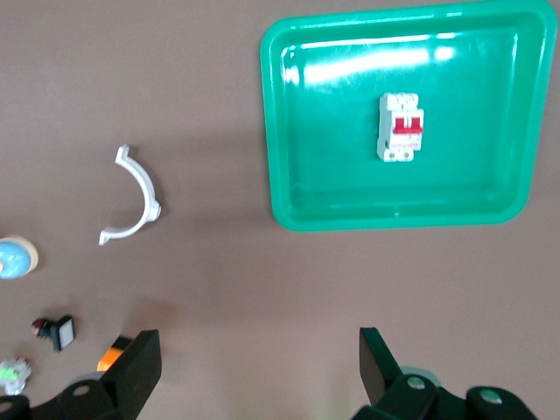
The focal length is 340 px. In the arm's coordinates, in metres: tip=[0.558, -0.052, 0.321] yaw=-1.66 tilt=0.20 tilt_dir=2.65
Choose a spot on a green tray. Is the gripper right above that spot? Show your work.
Green tray: pixel (323, 141)
Where the gripper would land: (290, 185)
Gap right in the image ≈ 0.044 m
Gap up in the image ≈ 0.059 m
Image right, in the arm's axes = (cos(yaw), sin(yaw)) = (cos(-1.66), sin(-1.66)) = (-0.089, -0.996)
Image up, in the arm's axes = (-sin(yaw), cos(yaw)) = (0.996, -0.089)
Move = gap right · image right + gap up · image up = 0.044 · (-0.089, -0.996) + 0.059 · (0.996, -0.089) = (0.055, -0.049) m
Target = tip + move = (0.558, -0.052) + (0.055, -0.049) = (0.613, -0.101) m
Length of the move = √(0.055² + (-0.049)²) = 0.074 m
Lined up (within 0.02 m)? 0.074 ≥ 0.02, so no
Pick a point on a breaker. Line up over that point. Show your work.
Breaker: pixel (400, 129)
Where the gripper would land: (290, 185)
Gap right in the image ≈ 0.125 m
Gap up in the image ≈ 0.080 m
Image right, in the arm's axes = (cos(yaw), sin(yaw)) = (cos(-1.66), sin(-1.66)) = (-0.089, -0.996)
Image up, in the arm's axes = (-sin(yaw), cos(yaw)) = (0.996, -0.089)
Move = gap right · image right + gap up · image up = 0.125 · (-0.089, -0.996) + 0.080 · (0.996, -0.089) = (0.069, -0.132) m
Target = tip + move = (0.558, -0.052) + (0.069, -0.132) = (0.627, -0.184) m
Length of the move = √(0.069² + (-0.132)²) = 0.149 m
Already lined up (within 0.02 m)? 0.149 ≥ 0.02, so no
